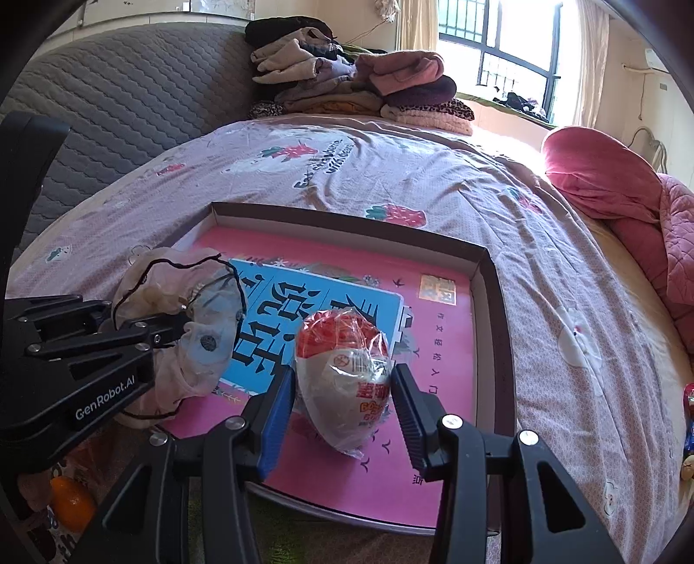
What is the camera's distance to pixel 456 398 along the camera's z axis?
148mm

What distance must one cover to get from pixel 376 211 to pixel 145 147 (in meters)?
0.801

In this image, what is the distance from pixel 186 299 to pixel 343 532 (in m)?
0.149

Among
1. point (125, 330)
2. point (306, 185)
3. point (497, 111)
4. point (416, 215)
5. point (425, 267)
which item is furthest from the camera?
point (497, 111)

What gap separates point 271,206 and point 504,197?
36.6cm

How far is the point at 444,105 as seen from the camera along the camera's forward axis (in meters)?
0.800

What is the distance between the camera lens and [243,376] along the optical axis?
15.6 cm

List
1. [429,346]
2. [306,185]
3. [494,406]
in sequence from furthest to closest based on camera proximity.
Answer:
[306,185] > [429,346] > [494,406]

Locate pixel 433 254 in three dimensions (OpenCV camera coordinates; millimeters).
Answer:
(82, -46, 235)

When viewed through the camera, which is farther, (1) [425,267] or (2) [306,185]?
(2) [306,185]

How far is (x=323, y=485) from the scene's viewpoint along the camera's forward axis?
0.114m

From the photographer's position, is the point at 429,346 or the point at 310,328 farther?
the point at 429,346

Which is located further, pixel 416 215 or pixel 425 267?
pixel 416 215

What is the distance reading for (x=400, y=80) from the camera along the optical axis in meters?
0.730

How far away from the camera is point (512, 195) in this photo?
14.27 inches

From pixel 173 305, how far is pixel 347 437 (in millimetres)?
114

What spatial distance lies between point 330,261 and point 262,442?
0.620ft

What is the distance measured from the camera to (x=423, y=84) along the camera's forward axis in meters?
0.730

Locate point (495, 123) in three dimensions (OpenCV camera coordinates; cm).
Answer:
(144.9, -173.1, 181.5)

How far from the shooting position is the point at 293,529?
96mm

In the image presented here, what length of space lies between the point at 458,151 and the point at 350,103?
24.94 inches

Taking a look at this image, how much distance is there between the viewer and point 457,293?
0.700 ft

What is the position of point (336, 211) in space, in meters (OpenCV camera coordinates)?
(-0.010, -0.111, 0.310)
